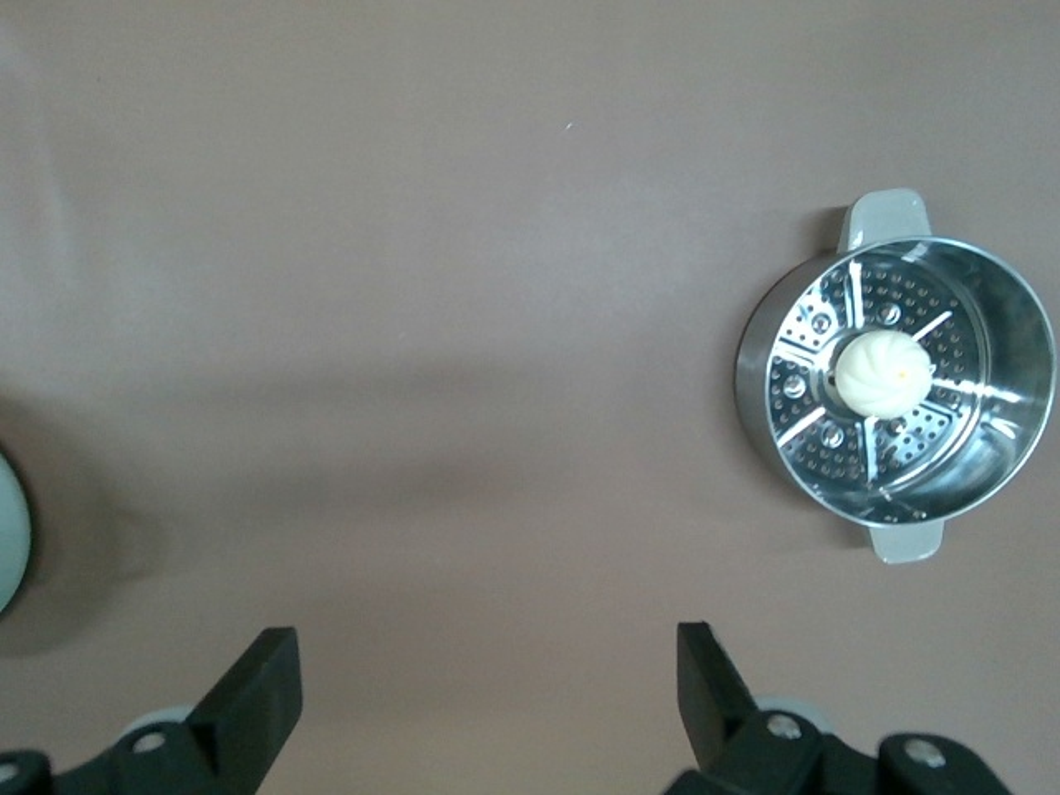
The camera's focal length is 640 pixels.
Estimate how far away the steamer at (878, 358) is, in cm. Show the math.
Real size ~ 25.4 cm
Edge pixels: (782, 278), (1015, 472)
Apparent size = sqrt((1015 - 782)**2 + (472 - 278)**2) = 303 px
Distance from the camera = focal length * real size / apparent size = 640 * 25.4 / 303 = 53.7 cm
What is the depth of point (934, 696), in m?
0.635
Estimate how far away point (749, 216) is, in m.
0.567
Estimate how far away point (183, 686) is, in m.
0.622
